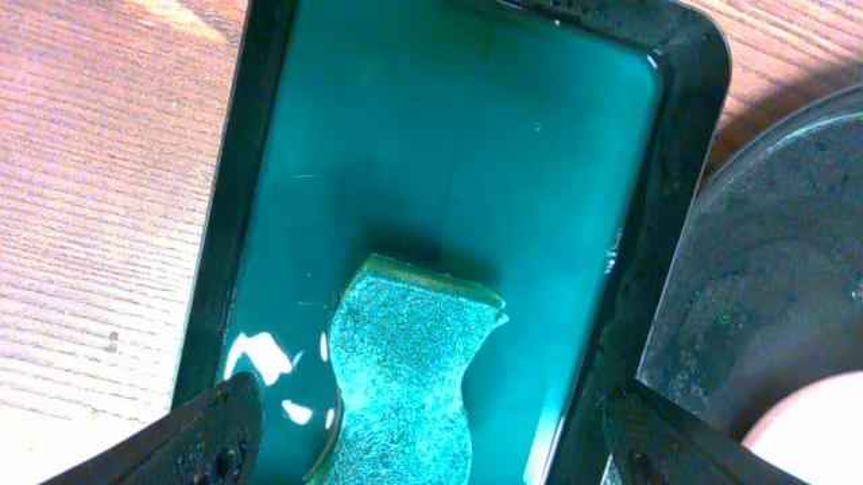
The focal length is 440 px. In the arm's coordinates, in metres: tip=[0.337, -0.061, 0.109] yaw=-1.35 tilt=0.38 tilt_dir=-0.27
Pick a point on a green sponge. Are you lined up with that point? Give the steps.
Green sponge: pixel (418, 317)
Spot straight below the gripper: (392, 297)
Gap right in the picture ≈ 0.011 m
Gap up in the picture ≈ -0.010 m
Picture right, in the arm's axes = (cos(yaw), sin(yaw)) = (cos(-1.35), sin(-1.35)) = (0.219, -0.976)
Picture up, in the arm's axes = (-sin(yaw), cos(yaw)) = (0.976, 0.219)
Move = gap right * picture right + gap up * picture up = 0.011 * (0.219, -0.976) + (-0.010) * (0.976, 0.219) = (-0.007, -0.013) m
Target = tip + move = (0.337, -0.061) + (-0.007, -0.013) = (0.330, -0.074) m
Distance to move = sqrt((-0.007)^2 + (-0.013)^2) = 0.015 m
Lined up (within 0.02 m)? 0.015 < 0.02, so yes
